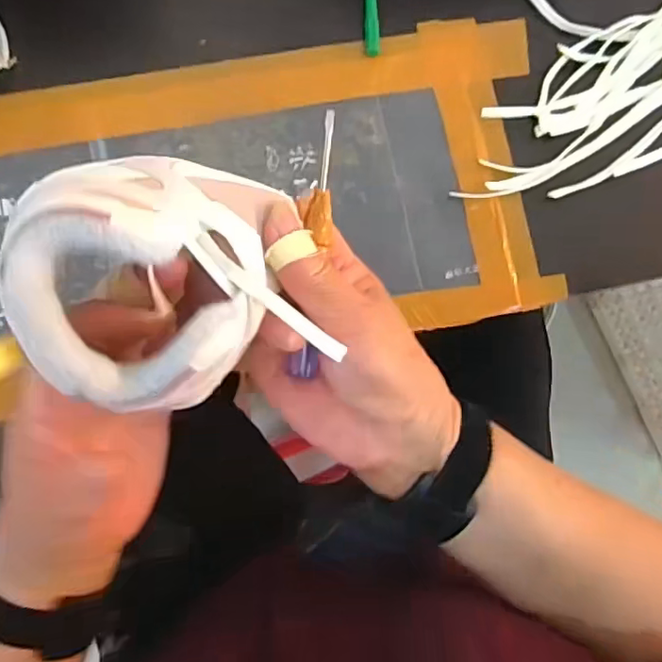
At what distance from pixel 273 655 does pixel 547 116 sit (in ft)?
1.205

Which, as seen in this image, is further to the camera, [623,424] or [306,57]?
[623,424]

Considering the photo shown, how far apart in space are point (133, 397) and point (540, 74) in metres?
0.356

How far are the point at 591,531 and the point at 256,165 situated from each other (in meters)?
0.290

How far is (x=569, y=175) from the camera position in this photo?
38.5 cm

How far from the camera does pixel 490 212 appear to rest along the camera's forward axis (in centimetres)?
38.3

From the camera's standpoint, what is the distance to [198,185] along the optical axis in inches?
9.17

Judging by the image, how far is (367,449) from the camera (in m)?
0.267

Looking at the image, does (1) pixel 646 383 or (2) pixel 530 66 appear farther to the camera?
(1) pixel 646 383

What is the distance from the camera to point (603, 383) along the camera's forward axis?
3.726ft

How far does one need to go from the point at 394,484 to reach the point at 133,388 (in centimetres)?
13.5

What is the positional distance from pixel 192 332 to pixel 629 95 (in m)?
0.364

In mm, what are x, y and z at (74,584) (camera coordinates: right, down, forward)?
(-124, 122, 279)

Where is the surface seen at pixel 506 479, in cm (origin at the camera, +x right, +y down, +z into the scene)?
(8.4, 7.1, 27.5)

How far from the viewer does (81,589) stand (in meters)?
0.283

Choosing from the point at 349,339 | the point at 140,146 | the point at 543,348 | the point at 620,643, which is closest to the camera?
the point at 349,339

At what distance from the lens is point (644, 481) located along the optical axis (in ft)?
3.588

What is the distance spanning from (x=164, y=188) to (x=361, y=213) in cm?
17.7

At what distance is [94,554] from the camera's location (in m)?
0.284

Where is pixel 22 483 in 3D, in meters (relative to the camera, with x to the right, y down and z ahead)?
(-0.135, 0.067, 0.253)

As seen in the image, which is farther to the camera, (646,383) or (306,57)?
(646,383)

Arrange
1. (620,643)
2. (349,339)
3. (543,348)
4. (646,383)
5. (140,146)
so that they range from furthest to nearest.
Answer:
1. (646,383)
2. (543,348)
3. (140,146)
4. (620,643)
5. (349,339)

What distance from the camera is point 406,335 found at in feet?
0.889
